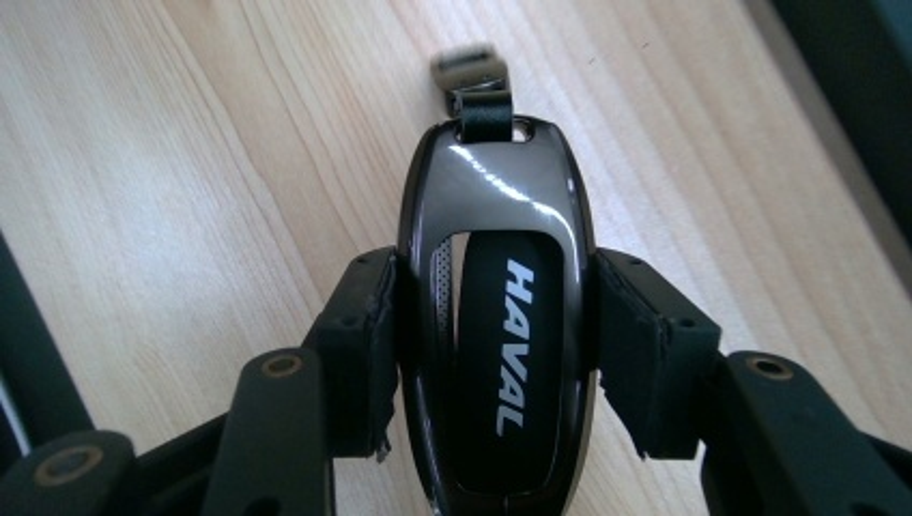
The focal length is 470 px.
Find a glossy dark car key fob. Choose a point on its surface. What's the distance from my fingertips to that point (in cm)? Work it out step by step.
Where the fingertips would meet: at (492, 284), depth: about 11.2 cm
Glossy dark car key fob: at (495, 228), depth: about 7.8 cm
Ahead = object depth - fingertip depth = 7.8 - 11.2 = -3.4 cm
Right of the fingertips: about -0.2 cm
Down from the fingertips: about -1.1 cm
Distance = sqrt(ahead^2 + right^2 + down^2) = sqrt((-3.4)^2 + (-0.2)^2 + (-1.1)^2) = 3.6 cm
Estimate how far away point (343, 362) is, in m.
0.068
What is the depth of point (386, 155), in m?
0.155
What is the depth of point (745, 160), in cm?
15.1
